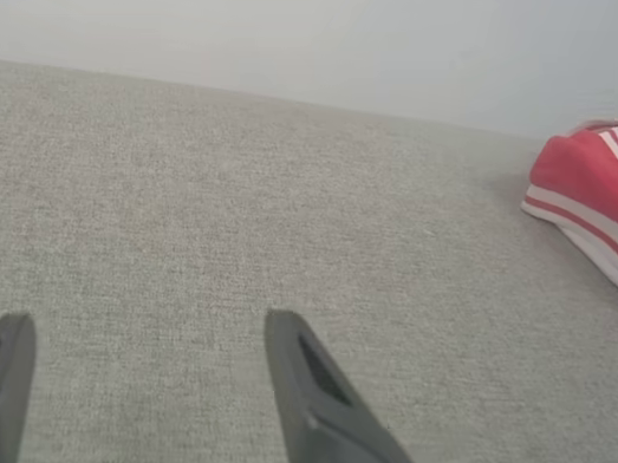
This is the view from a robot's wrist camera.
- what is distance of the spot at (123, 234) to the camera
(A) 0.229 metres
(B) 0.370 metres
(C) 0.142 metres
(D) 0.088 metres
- A
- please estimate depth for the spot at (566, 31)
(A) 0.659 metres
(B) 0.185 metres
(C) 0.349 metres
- A
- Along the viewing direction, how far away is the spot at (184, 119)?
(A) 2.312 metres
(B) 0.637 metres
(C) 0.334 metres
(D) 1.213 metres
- C
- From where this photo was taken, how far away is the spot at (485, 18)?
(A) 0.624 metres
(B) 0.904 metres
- A
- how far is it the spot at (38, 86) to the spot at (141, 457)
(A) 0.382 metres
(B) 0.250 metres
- B
